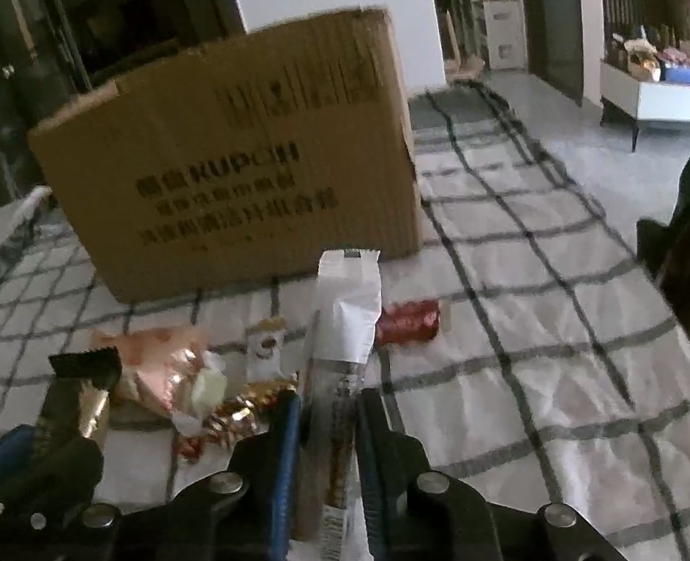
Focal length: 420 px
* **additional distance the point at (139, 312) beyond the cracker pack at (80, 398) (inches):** 6.5
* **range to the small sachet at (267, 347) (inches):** 9.0
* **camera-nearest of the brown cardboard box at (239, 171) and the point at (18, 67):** brown cardboard box at (239, 171)
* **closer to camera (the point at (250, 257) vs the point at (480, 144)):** point at (250, 257)
